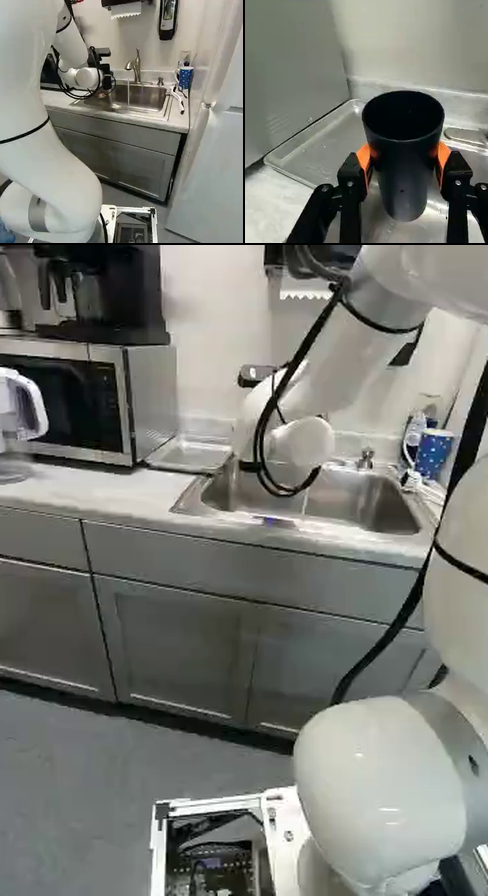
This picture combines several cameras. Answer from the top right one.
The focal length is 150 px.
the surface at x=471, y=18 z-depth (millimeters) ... 304
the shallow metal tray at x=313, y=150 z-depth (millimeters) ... 415
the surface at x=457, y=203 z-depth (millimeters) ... 95
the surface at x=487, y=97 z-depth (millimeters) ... 351
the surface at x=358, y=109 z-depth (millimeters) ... 564
